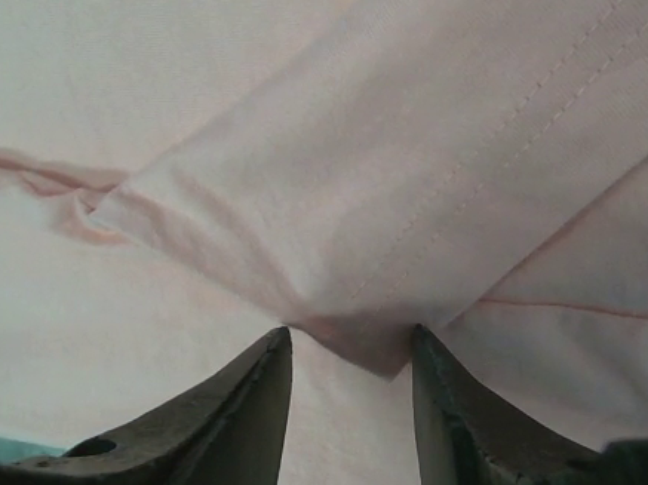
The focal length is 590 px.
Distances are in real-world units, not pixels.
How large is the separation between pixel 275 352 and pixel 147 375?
3.91 inches

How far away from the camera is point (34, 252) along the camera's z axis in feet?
0.695

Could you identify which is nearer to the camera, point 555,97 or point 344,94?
point 555,97

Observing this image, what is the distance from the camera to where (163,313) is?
194 millimetres

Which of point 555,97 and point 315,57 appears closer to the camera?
point 555,97

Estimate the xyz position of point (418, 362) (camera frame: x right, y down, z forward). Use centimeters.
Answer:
(2.1, 2.7, 12.9)

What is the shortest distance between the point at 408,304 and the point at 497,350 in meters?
0.026

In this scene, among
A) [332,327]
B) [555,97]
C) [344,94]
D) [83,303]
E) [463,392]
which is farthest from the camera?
[83,303]

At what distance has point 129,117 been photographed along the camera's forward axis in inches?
6.77

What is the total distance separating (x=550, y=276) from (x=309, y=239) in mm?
63

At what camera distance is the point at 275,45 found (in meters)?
0.144

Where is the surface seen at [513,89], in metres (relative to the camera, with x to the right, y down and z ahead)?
(0.041, -0.033, 0.123)

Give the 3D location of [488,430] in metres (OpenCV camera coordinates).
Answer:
(0.024, 0.027, 0.081)

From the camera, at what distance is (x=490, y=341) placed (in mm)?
145

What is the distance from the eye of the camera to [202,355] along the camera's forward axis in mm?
193

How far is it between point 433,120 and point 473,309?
0.048 meters

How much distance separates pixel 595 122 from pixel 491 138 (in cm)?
2.2

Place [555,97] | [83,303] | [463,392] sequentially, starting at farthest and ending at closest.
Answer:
1. [83,303]
2. [555,97]
3. [463,392]

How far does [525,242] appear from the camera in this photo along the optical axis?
5.22 inches

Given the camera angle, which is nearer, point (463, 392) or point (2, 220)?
point (463, 392)

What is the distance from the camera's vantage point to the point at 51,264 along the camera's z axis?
0.211 metres

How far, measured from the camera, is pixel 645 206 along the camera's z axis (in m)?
0.119

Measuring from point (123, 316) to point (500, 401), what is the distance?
0.147 metres
